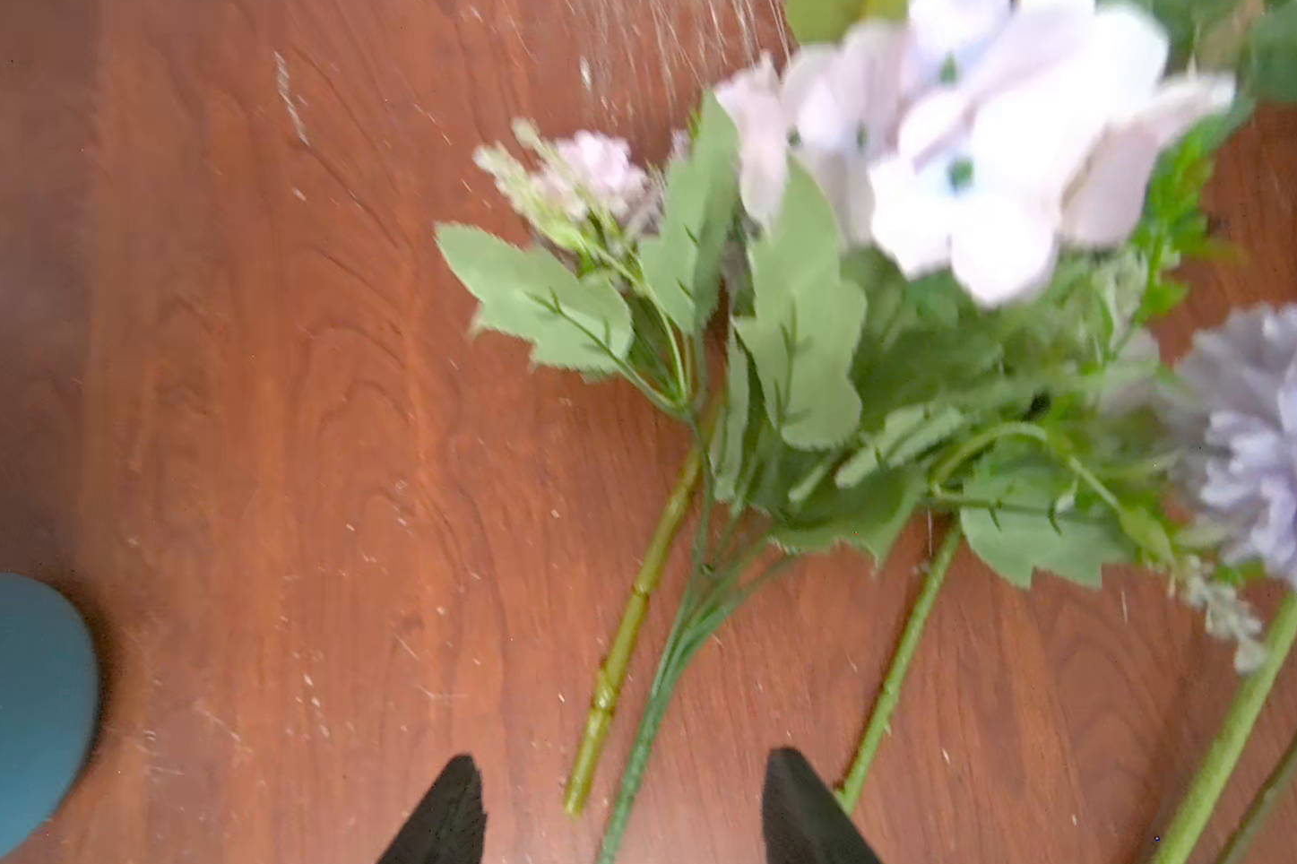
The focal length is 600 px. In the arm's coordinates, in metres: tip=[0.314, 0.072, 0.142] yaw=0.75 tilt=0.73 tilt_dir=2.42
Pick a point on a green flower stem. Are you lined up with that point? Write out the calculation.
Green flower stem: at (1210, 781)
Going straight down, the gripper lands at: (663, 698)
Gap right in the picture ≈ 0.176 m
Gap up in the picture ≈ -0.021 m
Picture right, in the arm's axes = (cos(yaw), sin(yaw)) = (cos(0.75), sin(0.75)) = (0.732, 0.682)
Picture up, in the arm's axes = (-sin(yaw), cos(yaw)) = (-0.682, 0.732)
Move = gap right · picture right + gap up · picture up = 0.176 · (0.732, 0.682) + (-0.021) · (-0.682, 0.732) = (0.143, 0.105) m
Goal = tip + move = (0.314, 0.072) + (0.143, 0.105) = (0.457, 0.177) m
Distance to move = √(0.143² + 0.105²) = 0.177 m
Lined up (within 0.02 m)? 0.177 ≥ 0.02, so no
